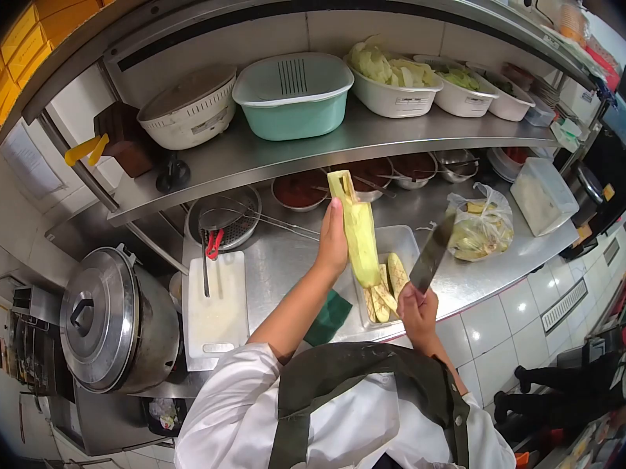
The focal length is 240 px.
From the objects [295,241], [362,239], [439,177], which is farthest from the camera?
[439,177]

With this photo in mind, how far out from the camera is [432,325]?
316 mm

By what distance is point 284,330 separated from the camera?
0.35 meters

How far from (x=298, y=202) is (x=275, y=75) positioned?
0.40m

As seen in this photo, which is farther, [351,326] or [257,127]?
[351,326]

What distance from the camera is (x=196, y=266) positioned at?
725mm

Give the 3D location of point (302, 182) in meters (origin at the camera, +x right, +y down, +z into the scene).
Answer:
(-0.034, -0.162, 0.742)

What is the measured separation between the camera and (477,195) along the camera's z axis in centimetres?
80.6

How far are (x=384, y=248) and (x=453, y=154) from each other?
544mm

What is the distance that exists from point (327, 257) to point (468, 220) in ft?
1.73

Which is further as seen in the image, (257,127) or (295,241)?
(295,241)

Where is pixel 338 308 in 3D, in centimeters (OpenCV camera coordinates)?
(6.7, 19.7, 62.0)

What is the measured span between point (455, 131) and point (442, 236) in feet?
1.26

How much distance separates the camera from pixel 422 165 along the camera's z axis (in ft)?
2.47

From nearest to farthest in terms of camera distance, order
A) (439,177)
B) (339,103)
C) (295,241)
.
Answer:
(339,103)
(295,241)
(439,177)

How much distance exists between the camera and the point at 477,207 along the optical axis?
2.331 ft

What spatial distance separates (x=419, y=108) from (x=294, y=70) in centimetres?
31.6

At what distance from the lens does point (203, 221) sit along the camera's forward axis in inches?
27.99

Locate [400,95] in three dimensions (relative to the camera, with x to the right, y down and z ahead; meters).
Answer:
(0.169, -0.274, 0.394)

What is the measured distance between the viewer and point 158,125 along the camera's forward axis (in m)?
0.35

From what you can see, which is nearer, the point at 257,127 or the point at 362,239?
the point at 362,239

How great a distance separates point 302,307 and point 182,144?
0.38 m

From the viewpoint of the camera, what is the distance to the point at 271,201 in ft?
2.65
